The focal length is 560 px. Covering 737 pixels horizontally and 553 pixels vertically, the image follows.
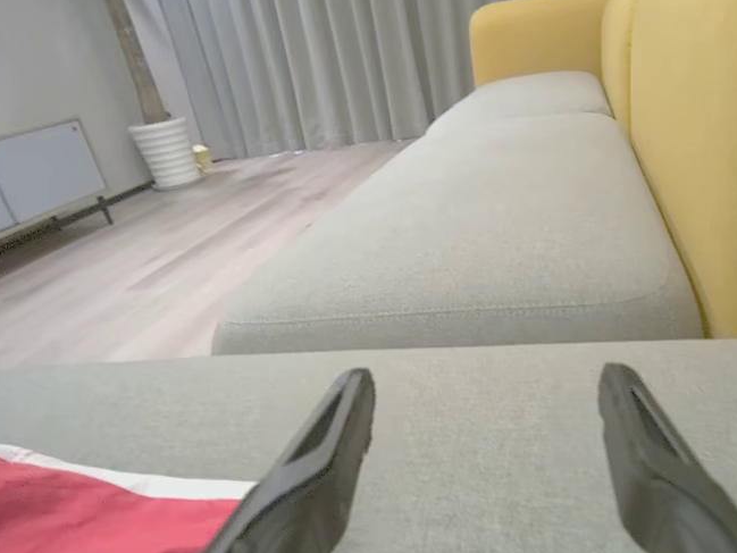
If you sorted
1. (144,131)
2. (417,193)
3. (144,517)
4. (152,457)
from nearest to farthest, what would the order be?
(144,517)
(152,457)
(417,193)
(144,131)

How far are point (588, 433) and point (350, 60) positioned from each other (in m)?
3.86

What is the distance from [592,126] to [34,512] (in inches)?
48.75

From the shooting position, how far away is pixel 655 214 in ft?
2.40

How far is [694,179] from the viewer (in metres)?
0.61

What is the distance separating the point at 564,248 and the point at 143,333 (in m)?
1.31

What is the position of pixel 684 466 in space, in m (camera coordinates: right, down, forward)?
(0.046, 0.028, 0.073)

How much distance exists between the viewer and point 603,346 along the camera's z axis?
0.39 m

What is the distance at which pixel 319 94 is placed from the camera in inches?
157.78

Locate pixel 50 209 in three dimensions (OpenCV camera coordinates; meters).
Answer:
(-1.342, -0.274, 2.724)

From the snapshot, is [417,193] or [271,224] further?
[271,224]

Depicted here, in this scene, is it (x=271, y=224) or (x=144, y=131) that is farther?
(x=144, y=131)

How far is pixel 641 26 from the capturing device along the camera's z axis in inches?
45.31

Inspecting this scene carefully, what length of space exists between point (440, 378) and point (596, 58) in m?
2.55

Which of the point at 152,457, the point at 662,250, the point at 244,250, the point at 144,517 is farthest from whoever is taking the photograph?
the point at 244,250

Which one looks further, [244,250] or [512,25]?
[512,25]

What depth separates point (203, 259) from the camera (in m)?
2.19

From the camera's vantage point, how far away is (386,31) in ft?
12.13

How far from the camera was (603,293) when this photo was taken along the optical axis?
0.54 metres

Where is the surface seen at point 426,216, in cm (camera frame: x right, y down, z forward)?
(8.0, -8.2, 77.9)

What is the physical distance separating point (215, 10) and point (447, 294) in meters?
3.97

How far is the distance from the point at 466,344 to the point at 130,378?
30.6 cm

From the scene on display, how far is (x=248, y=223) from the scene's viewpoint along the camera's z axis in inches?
100.99
